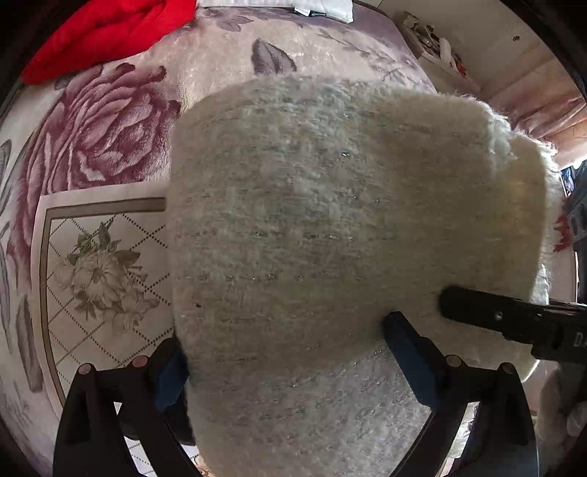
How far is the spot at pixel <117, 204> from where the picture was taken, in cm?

20.8cm.

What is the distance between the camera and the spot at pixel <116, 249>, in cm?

20.0cm.

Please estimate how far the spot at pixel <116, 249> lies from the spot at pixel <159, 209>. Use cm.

7.3cm.

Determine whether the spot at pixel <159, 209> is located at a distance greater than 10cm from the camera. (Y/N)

Y.

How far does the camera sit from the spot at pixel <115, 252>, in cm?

19.9cm.

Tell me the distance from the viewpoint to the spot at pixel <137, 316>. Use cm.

19.6cm.

